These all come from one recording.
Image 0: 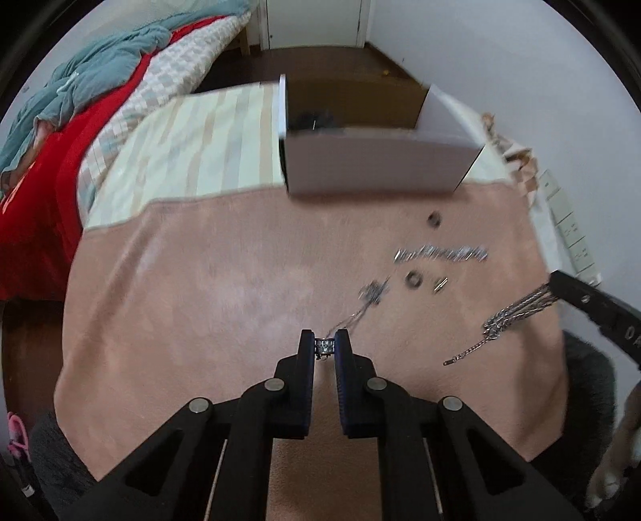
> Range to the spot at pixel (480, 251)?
The depth of the spot at pixel (480, 251) is 8.1 inches.
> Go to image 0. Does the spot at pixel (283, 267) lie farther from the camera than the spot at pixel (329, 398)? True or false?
True
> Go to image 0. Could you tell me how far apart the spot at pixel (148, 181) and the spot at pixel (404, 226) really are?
The distance from the spot at pixel (148, 181) to the spot at pixel (404, 226) is 11.2 inches.
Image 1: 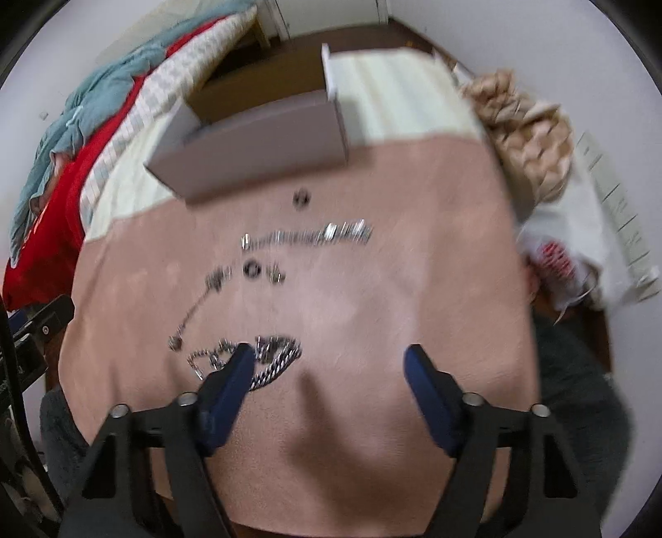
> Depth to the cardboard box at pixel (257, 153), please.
The camera's distance to the cardboard box at pixel (257, 153) comes out to 7.7 inches.
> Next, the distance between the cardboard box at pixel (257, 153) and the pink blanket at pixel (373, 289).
Measured in 3D, the distance from the cardboard box at pixel (257, 153) to the pink blanket at pixel (373, 289) is 5.9 inches.
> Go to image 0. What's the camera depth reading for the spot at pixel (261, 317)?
The scene depth at the spot at pixel (261, 317) is 6.9 inches.
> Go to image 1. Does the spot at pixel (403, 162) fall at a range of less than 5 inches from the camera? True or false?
False
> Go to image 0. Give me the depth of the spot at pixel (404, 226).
The depth of the spot at pixel (404, 226) is 8.3 inches.
